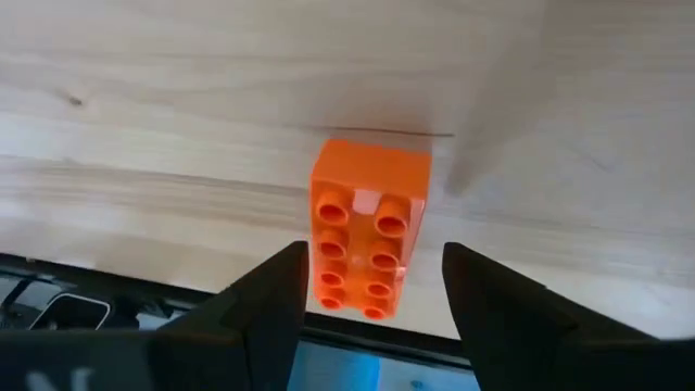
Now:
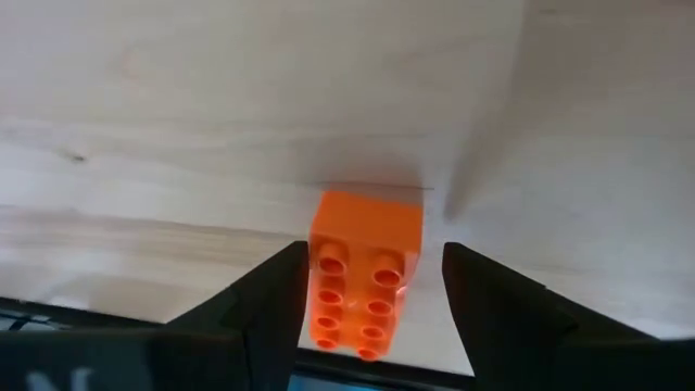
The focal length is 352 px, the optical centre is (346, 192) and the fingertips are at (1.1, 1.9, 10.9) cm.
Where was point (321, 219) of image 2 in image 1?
[323, 165]
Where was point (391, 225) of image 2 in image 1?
[397, 172]
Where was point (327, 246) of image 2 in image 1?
[328, 192]
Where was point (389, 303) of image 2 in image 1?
[394, 256]
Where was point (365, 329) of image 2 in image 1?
[370, 286]
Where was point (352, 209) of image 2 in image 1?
[356, 154]
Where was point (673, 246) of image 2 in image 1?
out of view
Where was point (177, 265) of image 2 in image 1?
[181, 222]
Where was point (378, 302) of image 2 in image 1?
[383, 255]
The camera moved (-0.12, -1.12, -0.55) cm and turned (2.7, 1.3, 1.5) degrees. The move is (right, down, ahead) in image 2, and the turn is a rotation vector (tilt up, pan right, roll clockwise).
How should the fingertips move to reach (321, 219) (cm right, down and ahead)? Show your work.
In image 1: (323, 165)
Lens distortion: small
Without the rotation = (323, 165) rotated by (-2.7, -1.3, -1.5) degrees = (315, 182)
Parallax in y = 182 − 219 = -37 px
Pixels from centre = 182 − 192 = -10 px
Depth = (focal length × move down − pixels from centre × move ahead) / parallax = (352 × (-1.12) − (-10) × (-0.55)) / (-37) = (-394.24 − 5.5) / (-37) = -399.74 / (-37) = 10.8 cm
Right of the camera = (x − centre x) × depth / focal length = (321 − 346) × 10.8 / 352 = -0.8 cm
Down from the camera = (y − centre y) × depth / focal length = (219 − 192) × 10.8 / 352 = 0.8 cm
From the fingertips = (right, down, depth) − fingertips = (-0.8, 0.8, 10.8) − (1.1, 1.9, 10.9) = (-1.9, -1.1, -0.1) cm
Between the fingers? yes
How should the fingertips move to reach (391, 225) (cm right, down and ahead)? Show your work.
In image 1: (397, 172)
Lens distortion: small
Without the rotation = (397, 172) rotated by (-2.7, -1.3, -1.5) degrees = (388, 187)
Parallax in y = 187 − 225 = -38 px
Pixels from centre = 187 − 192 = -5 px
Depth = (focal length × move down − pixels from centre × move ahead) / parallax = (352 × (-1.12) − (-5) × (-0.55)) / (-38) = (-394.24 − 2.75) / (-38) = -396.99 / (-38) = 10.4 cm
Right of the camera = (x − centre x) × depth / focal length = (391 − 346) × 10.4 / 352 = 1.3 cm
Down from the camera = (y − centre y) × depth / focal length = (225 − 192) × 10.4 / 352 = 1.0 cm
From the fingertips = (right, down, depth) − fingertips = (1.3, 1.0, 10.4) − (1.1, 1.9, 10.9) = (0.2, -0.9, -0.5) cm
Between the fingers? yes
